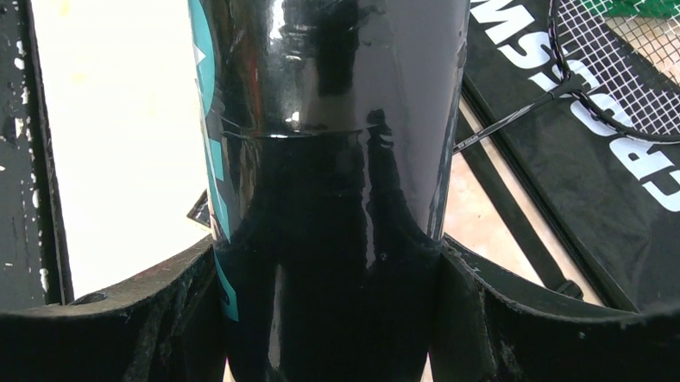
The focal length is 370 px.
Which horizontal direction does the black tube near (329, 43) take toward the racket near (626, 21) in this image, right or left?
right
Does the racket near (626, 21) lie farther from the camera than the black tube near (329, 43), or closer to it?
farther
